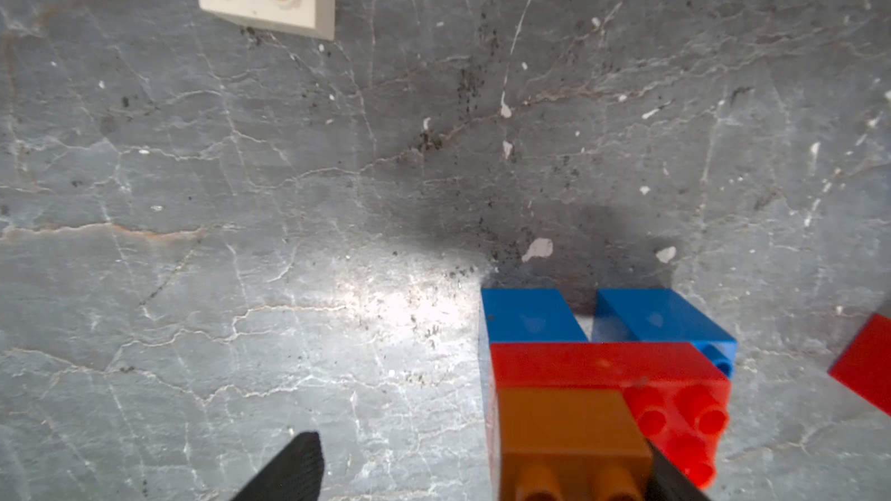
Q1. Is the red brick at (599, 366) leftwards compared to the claw? True or false?
A1. false

Q2. I need the offset from my fingertips to the brown brick at (570, 448) along my own left/right, up/down and forward/back axes. Roughly is fine.
A2. Estimate: 2 centimeters right, 2 centimeters up and 1 centimeter back.

